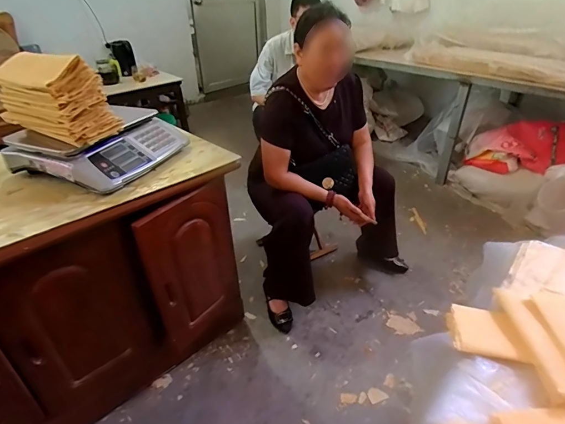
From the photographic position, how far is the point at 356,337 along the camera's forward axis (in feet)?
4.412

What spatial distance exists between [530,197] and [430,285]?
0.845 metres

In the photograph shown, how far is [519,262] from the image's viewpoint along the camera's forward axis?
3.017 ft

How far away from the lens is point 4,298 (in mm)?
797

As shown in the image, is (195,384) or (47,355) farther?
(195,384)

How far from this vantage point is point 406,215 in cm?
197.2

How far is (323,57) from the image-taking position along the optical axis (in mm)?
1129

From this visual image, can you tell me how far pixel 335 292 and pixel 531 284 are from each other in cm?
80.9

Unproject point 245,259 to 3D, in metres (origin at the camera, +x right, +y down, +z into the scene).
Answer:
(-0.172, 0.226, 1.741)

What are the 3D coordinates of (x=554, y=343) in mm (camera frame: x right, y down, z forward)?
(538, 260, 691)

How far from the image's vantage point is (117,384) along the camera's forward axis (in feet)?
3.619

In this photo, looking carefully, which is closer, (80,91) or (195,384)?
(80,91)

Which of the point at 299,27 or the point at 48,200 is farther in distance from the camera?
the point at 299,27

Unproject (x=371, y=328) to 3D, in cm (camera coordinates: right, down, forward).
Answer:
(34.5, 44.7, 137.5)

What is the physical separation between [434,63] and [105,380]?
6.735ft

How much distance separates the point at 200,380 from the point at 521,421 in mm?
955

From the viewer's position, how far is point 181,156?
3.498 ft

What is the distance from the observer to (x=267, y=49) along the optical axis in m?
2.031

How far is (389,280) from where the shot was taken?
1572 millimetres

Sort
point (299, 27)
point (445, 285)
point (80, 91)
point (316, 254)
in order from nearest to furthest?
point (80, 91) < point (299, 27) < point (445, 285) < point (316, 254)

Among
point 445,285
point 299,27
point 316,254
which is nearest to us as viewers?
point 299,27

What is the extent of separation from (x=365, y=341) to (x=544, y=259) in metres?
0.657

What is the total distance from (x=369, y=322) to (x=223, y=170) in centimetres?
82.8
